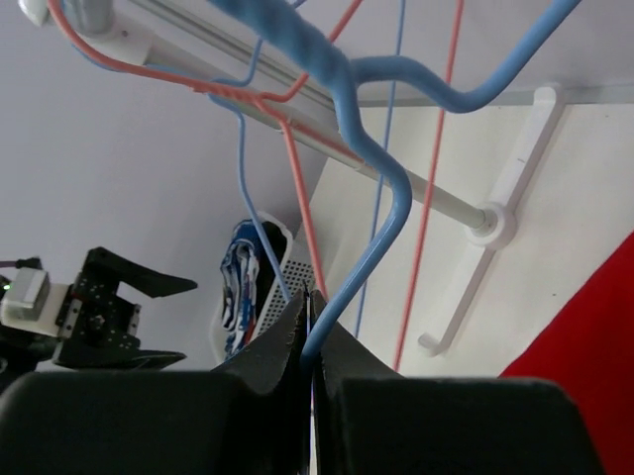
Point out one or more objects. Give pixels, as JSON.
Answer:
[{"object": "blue hanger", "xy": [398, 203]}]

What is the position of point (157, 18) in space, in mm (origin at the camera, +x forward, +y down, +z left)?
(758, -440, 316)

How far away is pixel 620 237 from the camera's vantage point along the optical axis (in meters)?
0.381

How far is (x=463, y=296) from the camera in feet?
1.616

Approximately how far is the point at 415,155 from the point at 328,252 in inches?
10.58

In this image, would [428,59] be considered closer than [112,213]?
Yes

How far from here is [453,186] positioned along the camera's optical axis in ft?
1.900

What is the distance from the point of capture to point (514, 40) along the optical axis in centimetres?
43.1

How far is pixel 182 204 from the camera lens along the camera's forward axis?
885mm

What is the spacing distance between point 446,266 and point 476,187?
0.119m

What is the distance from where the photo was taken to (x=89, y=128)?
766 mm

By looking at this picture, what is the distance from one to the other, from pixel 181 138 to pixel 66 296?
0.508 meters

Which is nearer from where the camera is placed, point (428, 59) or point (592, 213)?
point (592, 213)

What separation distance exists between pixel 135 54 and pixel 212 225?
72.3cm

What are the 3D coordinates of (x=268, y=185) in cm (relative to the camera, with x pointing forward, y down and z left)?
(96.3, -13.7, 11.9)

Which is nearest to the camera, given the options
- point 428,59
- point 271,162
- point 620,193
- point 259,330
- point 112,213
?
point 620,193

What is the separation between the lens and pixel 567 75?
0.452 meters

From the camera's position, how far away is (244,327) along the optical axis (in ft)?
2.430
